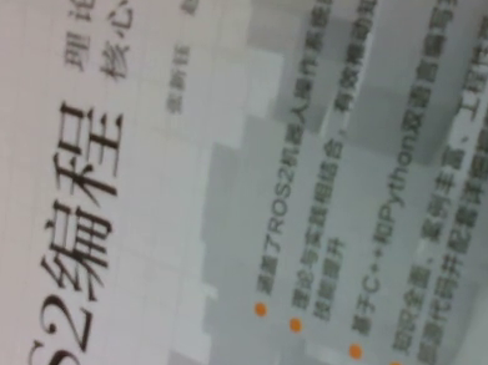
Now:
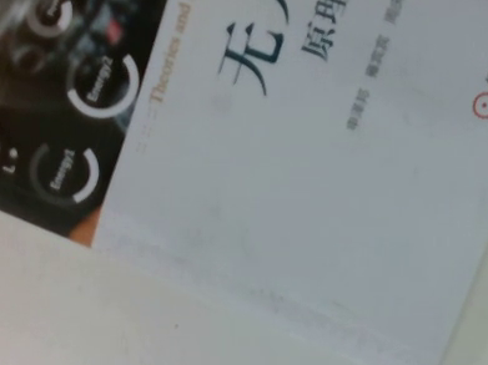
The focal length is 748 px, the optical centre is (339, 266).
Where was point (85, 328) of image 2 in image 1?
out of view
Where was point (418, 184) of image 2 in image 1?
out of view
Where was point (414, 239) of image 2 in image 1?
out of view
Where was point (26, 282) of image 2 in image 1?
out of view
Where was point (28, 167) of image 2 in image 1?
out of view
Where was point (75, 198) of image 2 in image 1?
out of view
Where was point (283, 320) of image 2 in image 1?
out of view
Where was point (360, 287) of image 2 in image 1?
out of view
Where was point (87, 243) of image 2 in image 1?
out of view
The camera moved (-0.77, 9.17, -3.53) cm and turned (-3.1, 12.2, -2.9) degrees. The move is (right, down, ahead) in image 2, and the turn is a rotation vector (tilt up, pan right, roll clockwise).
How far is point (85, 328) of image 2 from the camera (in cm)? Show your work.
Same point in image 1: out of view, so can't triangulate
Estimated depth ~ 22.9 cm
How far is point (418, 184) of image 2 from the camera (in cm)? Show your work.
Same point in image 1: out of view, so can't triangulate
Estimated depth ~ 19.7 cm
